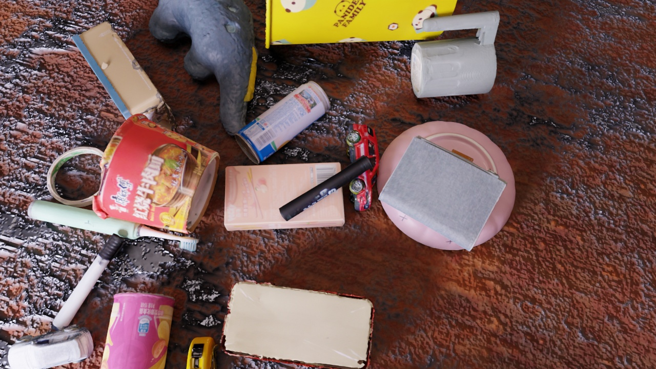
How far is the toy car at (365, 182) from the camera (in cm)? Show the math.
Edges: (359, 123), (365, 210)
Real span across the line of sight ≈ 11.8 cm
Span in pixels = √((365 − 359)² + (210 − 123)²) = 87 px
Focal length ≈ 470 px
Distance = focal length × real span / span in pixels = 470 × 11.8 / 87 = 63.7 cm
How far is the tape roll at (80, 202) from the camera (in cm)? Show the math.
Edges: (78, 146), (78, 207)
Real span across the line of sight ≈ 8.2 cm
Span in pixels = 207 − 146 = 61 px
Distance = focal length × real span / span in pixels = 470 × 8.2 / 61 = 63.2 cm
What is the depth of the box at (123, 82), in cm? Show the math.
Edges: (98, 24), (169, 129)
Real span across the line of sight ≈ 17.8 cm
Span in pixels = √((169 − 98)² + (129 − 24)²) = 127 px
Distance = focal length × real span / span in pixels = 470 × 17.8 / 127 = 65.9 cm
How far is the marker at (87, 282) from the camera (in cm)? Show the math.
Edges: (119, 236), (56, 329)
Real span across the line of sight ≈ 13.8 cm
Span in pixels = √((119 − 56)² + (329 − 236)²) = 112 px
Distance = focal length × real span / span in pixels = 470 × 13.8 / 112 = 57.9 cm
